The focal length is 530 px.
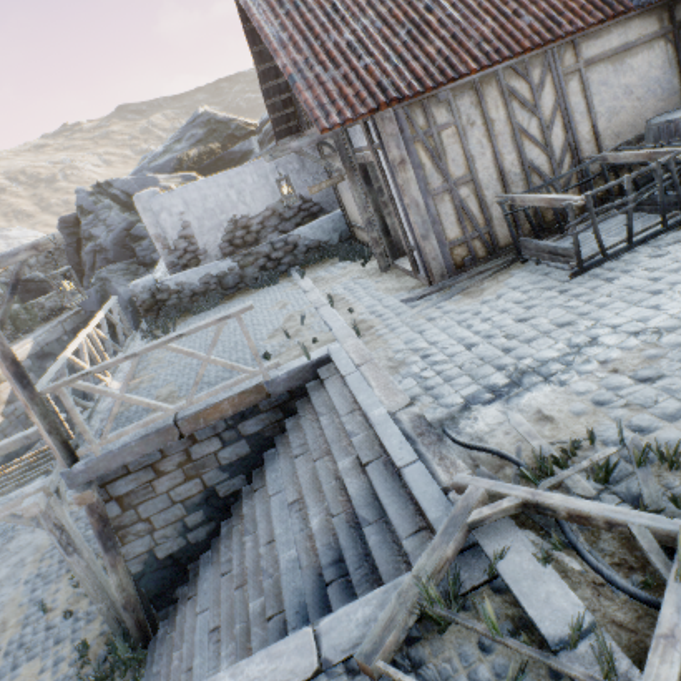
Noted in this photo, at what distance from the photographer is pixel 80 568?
851 centimetres

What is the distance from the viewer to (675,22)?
26.4 feet

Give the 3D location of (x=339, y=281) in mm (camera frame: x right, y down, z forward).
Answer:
(-8, -1297, 11210)

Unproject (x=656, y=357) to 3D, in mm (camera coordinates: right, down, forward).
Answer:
(2890, 139, 4824)

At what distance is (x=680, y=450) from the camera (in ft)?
12.5

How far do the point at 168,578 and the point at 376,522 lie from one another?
5.07 m

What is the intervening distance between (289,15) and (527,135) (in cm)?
444

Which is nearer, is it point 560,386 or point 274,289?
point 560,386

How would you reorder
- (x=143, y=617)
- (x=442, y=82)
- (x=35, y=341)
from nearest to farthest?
(x=442, y=82), (x=143, y=617), (x=35, y=341)

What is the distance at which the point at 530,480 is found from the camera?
13.2 feet

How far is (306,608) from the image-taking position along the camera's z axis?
5.35m

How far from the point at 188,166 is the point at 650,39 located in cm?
2340

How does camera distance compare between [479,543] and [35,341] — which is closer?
[479,543]

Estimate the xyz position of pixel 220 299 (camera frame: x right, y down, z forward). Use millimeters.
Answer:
(-3143, -1129, 13963)

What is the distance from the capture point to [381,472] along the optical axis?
5.19 metres

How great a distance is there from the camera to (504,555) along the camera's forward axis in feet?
11.6

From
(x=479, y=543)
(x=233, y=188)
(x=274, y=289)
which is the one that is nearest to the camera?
(x=479, y=543)

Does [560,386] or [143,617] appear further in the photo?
[143,617]

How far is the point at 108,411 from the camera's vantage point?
362 inches

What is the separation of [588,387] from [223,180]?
11.2 m

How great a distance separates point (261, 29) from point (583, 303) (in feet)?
21.9

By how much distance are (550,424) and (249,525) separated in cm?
451

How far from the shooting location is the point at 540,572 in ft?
11.0
